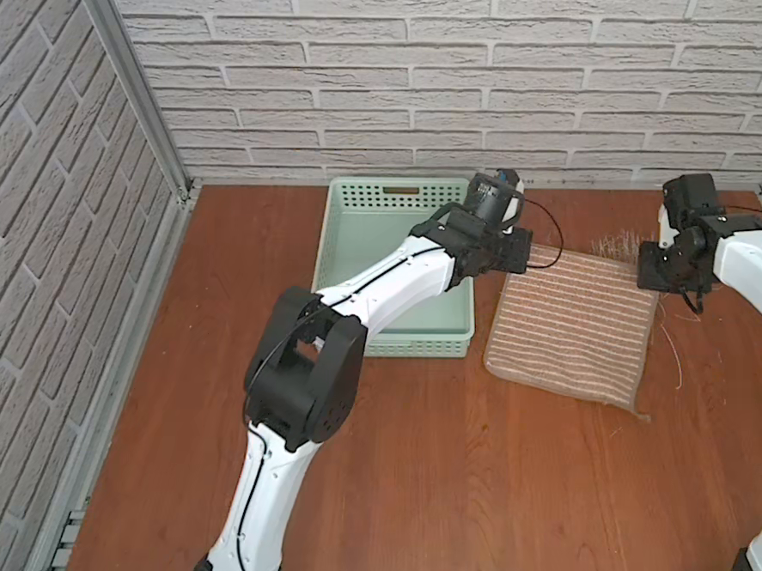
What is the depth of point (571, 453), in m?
0.900
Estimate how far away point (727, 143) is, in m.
1.193
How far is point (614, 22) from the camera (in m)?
1.001
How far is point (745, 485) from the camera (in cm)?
87.5
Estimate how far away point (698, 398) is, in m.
0.952
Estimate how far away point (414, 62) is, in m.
1.059
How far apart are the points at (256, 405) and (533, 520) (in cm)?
44.7
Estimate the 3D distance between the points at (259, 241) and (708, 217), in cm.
77.4
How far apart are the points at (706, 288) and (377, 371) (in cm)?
50.5
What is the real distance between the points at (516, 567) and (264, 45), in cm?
87.9
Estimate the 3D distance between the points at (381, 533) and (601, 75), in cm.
80.6
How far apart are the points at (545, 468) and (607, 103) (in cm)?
64.3
